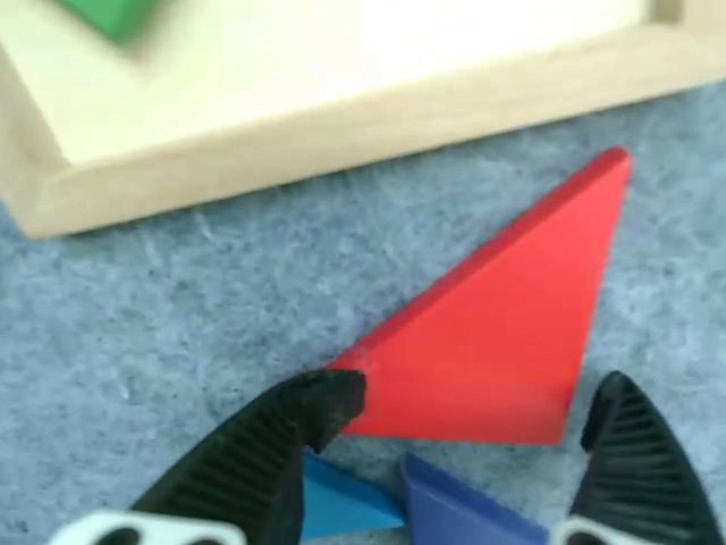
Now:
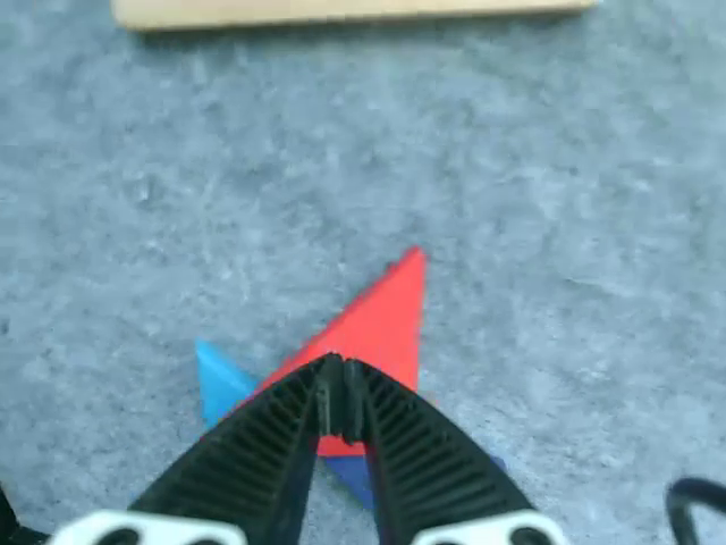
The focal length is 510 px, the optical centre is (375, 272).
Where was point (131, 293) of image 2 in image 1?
[146, 477]
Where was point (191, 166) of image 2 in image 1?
[165, 355]
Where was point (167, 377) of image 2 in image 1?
hidden
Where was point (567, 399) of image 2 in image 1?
hidden
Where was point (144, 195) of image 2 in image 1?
[121, 393]
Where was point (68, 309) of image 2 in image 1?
[84, 501]
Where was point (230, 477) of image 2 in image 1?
on the gripper
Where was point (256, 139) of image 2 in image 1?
[239, 312]
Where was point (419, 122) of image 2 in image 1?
[453, 249]
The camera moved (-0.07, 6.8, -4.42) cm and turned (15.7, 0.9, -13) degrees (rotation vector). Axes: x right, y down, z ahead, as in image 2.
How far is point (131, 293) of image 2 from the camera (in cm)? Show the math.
Match in image 1: (146, 477)
Lens distortion: small
With the camera's turn undone = (146, 477) rotated by (-15.7, -0.9, 13) degrees = (36, 593)
Disparity in y = 593 - 293 = 300 px
Pixels from centre = 593 - 272 = 321 px
Depth = (focal length × move down - pixels from centre × move ahead) / disparity = (510 × 6.8 - 321 × (-4.42)) / 300 = (3468 - (-1418.82)) / 300 = 4886.82 / 300 = 16.3 cm
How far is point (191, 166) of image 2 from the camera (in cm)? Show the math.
Match in image 1: (165, 355)
Lens distortion: small
With the camera's turn undone = (165, 355) rotated by (-15.7, -0.9, 13) degrees = (109, 452)
Disparity in y = 452 - 166 = 286 px
Pixels from centre = 452 - 272 = 180 px
Depth = (focal length × move down - pixels from centre × move ahead) / disparity = (510 × 6.8 - 180 × (-4.42)) / 286 = (3468 - (-795.6)) / 286 = 4263.6 / 286 = 14.9 cm
